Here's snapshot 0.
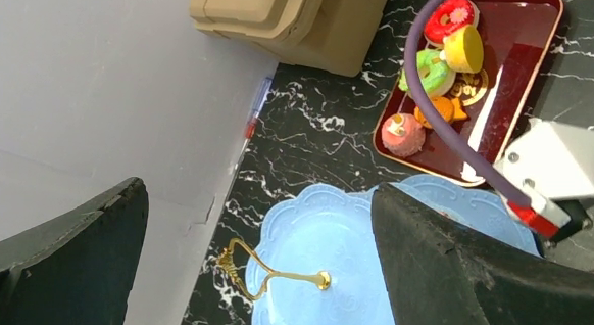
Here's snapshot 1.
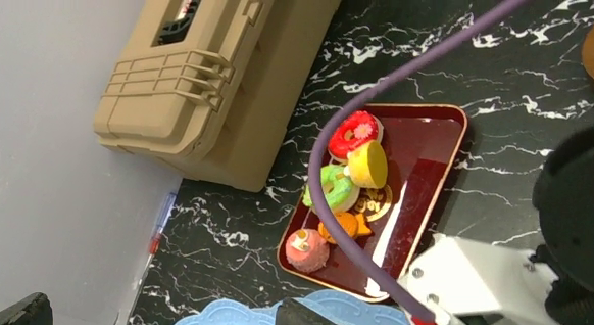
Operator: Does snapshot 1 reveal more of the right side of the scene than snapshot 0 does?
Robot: yes
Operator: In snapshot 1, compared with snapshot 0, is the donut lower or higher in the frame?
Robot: lower
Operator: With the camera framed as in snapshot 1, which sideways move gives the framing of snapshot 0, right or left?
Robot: left
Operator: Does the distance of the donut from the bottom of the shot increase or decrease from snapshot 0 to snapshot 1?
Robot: decrease
